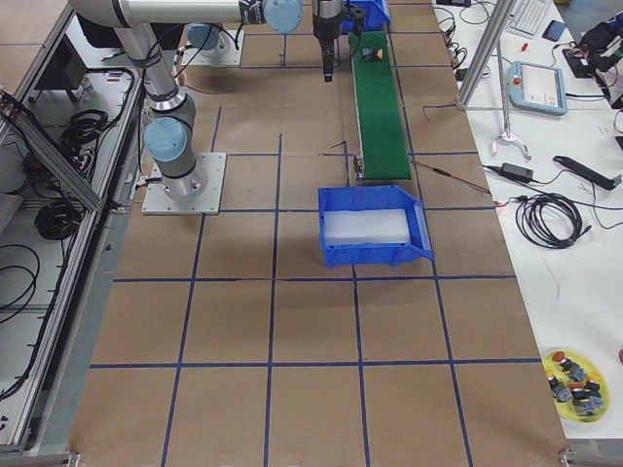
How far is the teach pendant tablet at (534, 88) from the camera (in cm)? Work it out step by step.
Actual size ≈ 24.3 cm
Edge pixels: (505, 86), (563, 90)
Apparent size = √((563 - 505)² + (90 - 86)²) = 58 px
Focal length ≈ 360 px
Depth = focal length · actual size / apparent size = 360 · 24.3 / 58 = 150.8 cm
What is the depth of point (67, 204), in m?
1.95
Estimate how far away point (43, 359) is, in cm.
159.2
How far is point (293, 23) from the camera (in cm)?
72.9
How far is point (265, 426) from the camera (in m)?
0.88
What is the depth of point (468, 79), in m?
1.30
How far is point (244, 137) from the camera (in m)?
1.34
